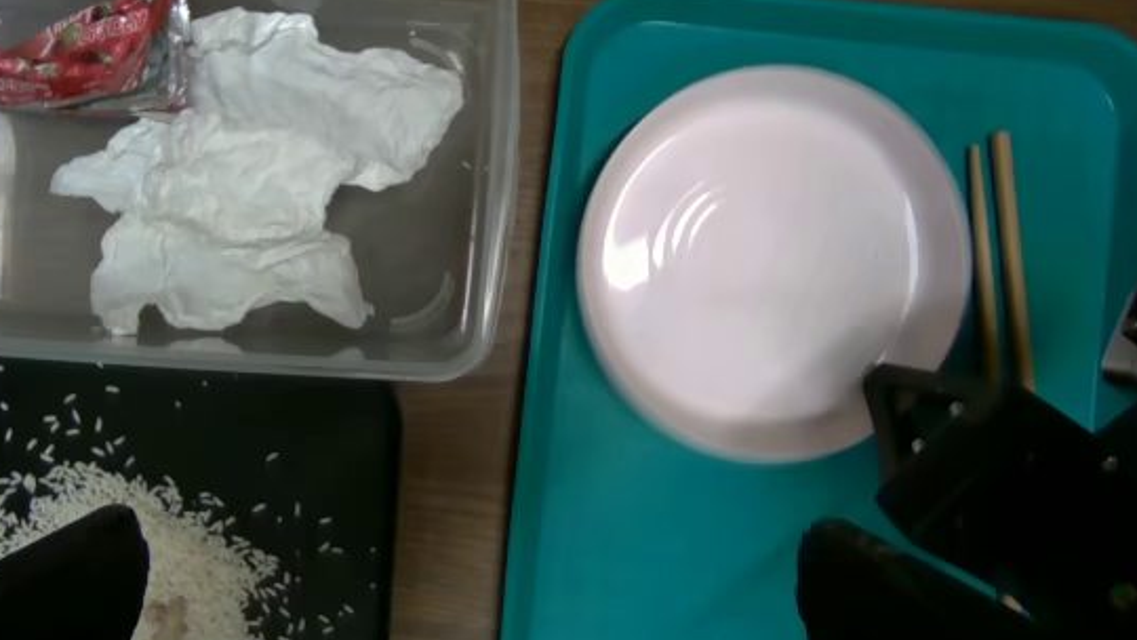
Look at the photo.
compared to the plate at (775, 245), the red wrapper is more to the left in this shot.
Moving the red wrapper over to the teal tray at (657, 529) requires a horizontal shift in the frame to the right.
